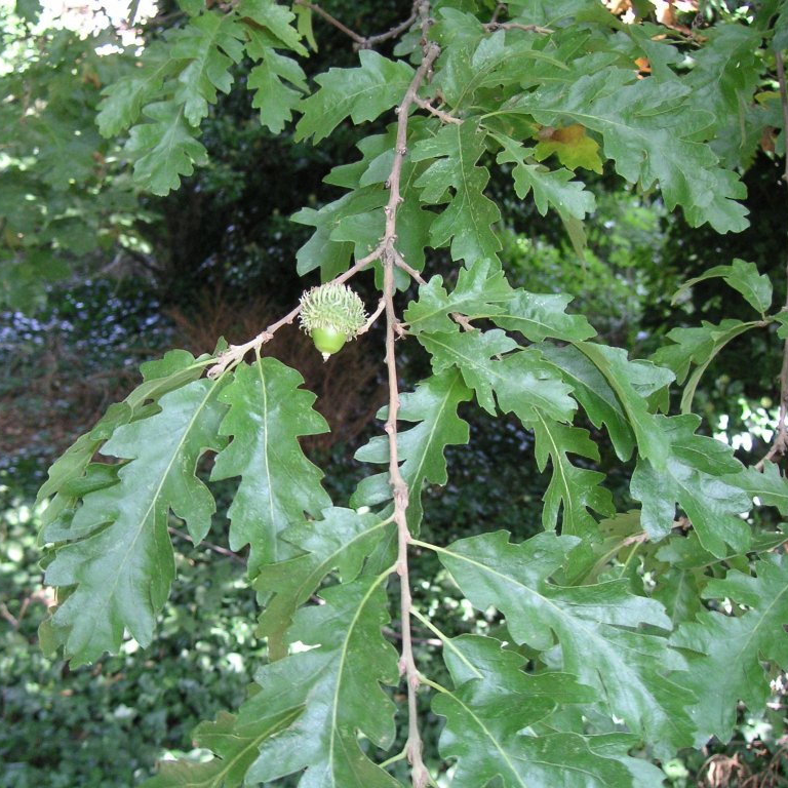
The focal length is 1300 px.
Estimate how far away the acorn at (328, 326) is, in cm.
54.1
